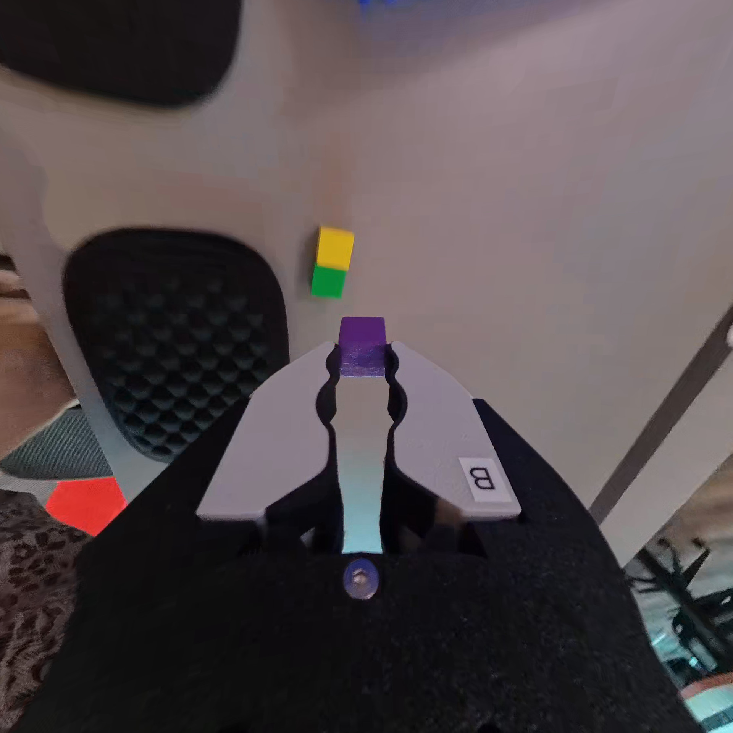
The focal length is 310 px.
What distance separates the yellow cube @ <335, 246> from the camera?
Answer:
192 mm.
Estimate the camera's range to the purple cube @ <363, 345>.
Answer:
135 mm.
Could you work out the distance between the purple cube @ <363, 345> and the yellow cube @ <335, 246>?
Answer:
89 mm.
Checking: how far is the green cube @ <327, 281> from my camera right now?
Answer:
202 mm.
